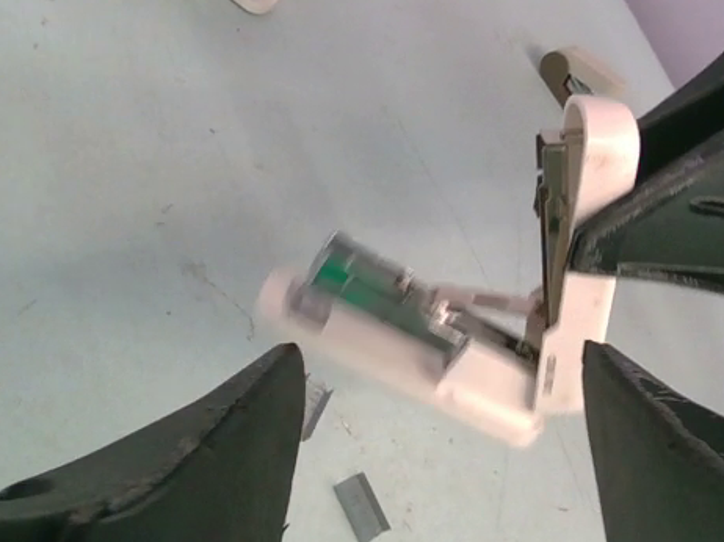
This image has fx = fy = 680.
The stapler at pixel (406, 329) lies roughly 68 mm from the fingertips.
